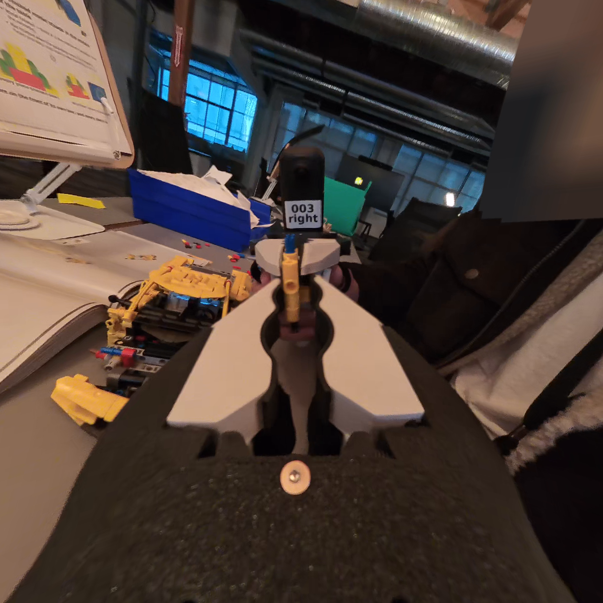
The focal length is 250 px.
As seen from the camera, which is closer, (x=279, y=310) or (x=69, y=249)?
(x=279, y=310)

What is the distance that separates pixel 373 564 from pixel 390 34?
4178 mm

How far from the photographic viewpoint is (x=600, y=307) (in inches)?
8.31

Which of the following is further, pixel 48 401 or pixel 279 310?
pixel 48 401

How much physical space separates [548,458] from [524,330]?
13.1 cm

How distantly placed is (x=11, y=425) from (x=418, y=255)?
0.471 meters

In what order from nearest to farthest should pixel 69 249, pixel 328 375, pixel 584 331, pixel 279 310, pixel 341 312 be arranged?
pixel 328 375, pixel 341 312, pixel 279 310, pixel 584 331, pixel 69 249

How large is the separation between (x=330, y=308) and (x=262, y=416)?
0.051 meters

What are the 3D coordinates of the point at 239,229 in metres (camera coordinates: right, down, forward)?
(-0.140, -0.163, 0.576)

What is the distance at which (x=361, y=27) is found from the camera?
281.1cm

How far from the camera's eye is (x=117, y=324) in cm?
23.3

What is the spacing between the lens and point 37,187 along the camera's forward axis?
0.424m

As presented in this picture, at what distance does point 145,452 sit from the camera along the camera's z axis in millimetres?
57

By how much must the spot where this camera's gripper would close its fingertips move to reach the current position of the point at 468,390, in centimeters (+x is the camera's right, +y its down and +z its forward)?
(21.1, 12.7, 16.7)

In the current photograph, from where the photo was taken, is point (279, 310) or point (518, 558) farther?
point (279, 310)

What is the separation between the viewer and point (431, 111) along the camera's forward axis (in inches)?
183.44

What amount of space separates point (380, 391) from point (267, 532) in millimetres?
42

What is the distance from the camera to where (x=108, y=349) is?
196mm

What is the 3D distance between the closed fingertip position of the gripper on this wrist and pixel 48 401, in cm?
20.2

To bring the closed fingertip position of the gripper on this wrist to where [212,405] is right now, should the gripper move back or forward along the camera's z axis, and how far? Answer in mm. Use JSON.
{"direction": "back", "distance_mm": 85}

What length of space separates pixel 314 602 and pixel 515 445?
11.41 inches

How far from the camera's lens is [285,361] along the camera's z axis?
303 mm

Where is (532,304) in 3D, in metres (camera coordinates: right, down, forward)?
(0.230, 0.003, 0.253)

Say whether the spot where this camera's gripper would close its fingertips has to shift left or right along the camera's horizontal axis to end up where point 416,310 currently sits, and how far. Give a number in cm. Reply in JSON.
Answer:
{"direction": "right", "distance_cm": 16.9}

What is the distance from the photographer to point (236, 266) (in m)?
0.517

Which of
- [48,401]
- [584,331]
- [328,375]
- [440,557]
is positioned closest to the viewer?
[440,557]

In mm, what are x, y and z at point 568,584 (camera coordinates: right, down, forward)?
(158, 168, 150)
